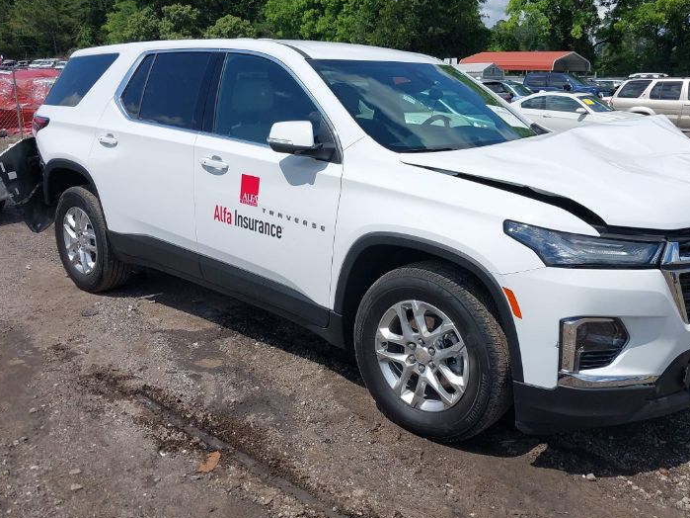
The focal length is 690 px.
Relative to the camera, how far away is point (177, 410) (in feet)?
12.2

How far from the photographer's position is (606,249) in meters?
2.70

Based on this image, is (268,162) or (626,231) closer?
(626,231)

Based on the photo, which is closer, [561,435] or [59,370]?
[561,435]

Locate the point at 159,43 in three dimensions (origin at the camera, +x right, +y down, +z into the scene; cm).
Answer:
(-129, -150, 482)

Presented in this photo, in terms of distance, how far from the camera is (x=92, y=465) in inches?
126

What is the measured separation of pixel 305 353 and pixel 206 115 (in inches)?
63.2

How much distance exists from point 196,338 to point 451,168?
2359 mm

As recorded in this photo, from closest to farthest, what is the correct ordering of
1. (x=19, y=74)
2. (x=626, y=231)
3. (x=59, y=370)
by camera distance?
(x=626, y=231)
(x=59, y=370)
(x=19, y=74)

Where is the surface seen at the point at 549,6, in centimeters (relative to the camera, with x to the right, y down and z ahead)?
(1360, -1678, 4510)

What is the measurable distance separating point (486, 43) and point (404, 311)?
168 ft

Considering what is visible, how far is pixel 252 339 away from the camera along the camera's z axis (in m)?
4.64

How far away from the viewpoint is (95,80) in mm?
5171

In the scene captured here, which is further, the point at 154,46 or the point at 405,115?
the point at 154,46

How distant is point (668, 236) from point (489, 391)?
986mm

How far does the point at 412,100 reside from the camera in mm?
3849

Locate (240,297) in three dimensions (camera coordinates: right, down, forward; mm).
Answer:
(-627, 228, 4162)

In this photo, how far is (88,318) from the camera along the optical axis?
16.7 feet

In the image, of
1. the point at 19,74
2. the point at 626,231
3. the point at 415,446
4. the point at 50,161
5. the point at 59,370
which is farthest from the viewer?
the point at 19,74

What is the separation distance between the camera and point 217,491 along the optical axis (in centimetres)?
300

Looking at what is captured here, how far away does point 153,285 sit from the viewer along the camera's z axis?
5.79 meters

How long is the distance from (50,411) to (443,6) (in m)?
47.7

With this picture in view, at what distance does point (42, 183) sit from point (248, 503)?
395 centimetres
